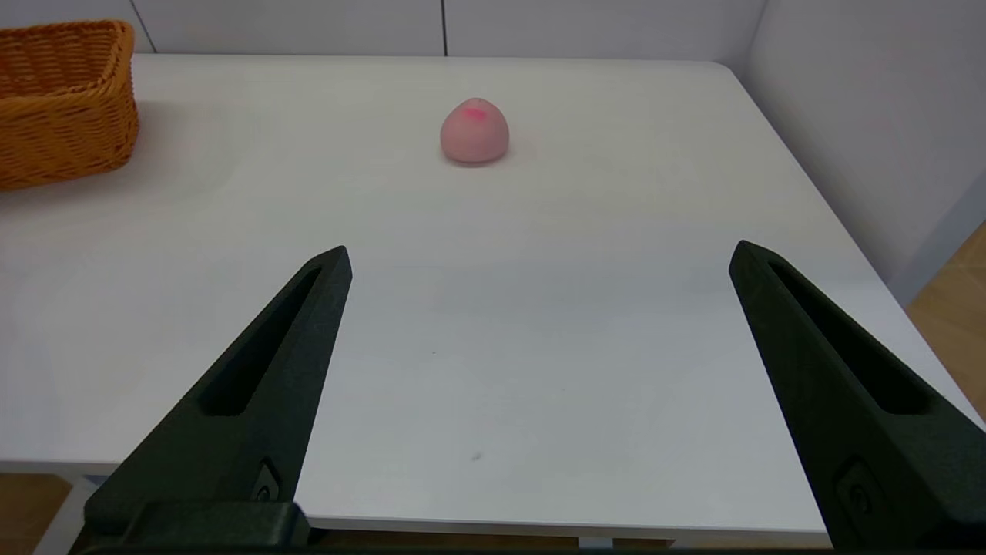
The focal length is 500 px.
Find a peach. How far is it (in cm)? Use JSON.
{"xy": [474, 131], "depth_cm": 45.2}
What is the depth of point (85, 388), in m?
0.30
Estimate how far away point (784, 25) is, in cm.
55.4
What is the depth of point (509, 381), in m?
0.30
